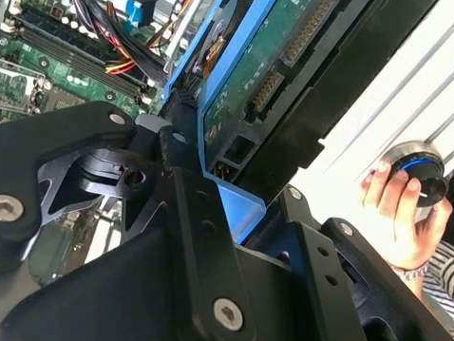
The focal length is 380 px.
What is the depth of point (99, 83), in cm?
39.9
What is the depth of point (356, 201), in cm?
48.7
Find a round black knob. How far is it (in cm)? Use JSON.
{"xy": [416, 158], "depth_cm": 43.1}
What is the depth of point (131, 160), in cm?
10.6
